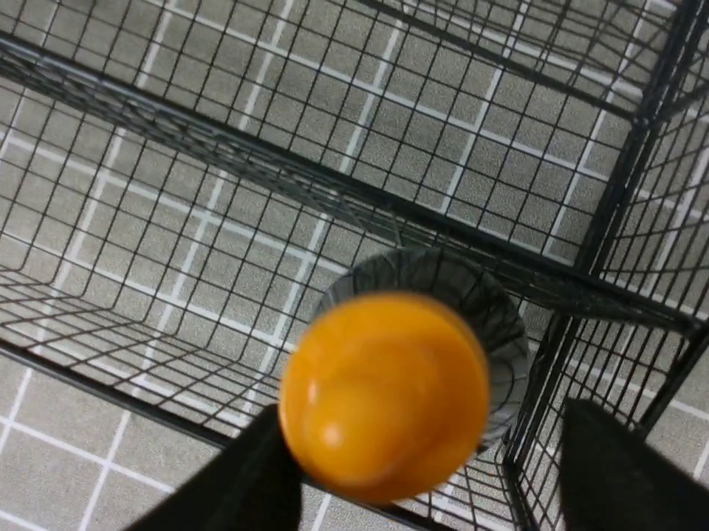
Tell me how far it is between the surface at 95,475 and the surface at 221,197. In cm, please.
roughly 13.6cm
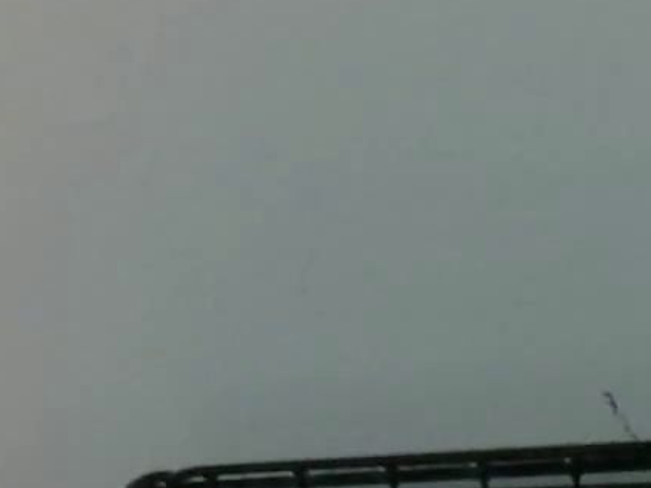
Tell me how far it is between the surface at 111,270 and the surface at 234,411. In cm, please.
roughly 4.9cm
